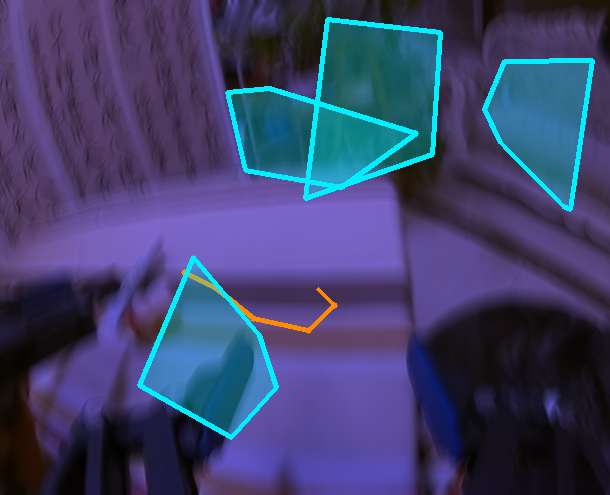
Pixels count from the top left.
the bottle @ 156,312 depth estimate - 194 mm.
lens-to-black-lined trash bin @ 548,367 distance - 215 mm.
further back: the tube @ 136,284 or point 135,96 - Point 135,96.
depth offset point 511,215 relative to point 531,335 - 954 mm.
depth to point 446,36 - 2414 mm.
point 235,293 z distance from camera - 216 mm.
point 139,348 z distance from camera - 189 mm.
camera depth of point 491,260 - 1019 mm.
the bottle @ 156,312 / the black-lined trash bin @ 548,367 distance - 371 mm.
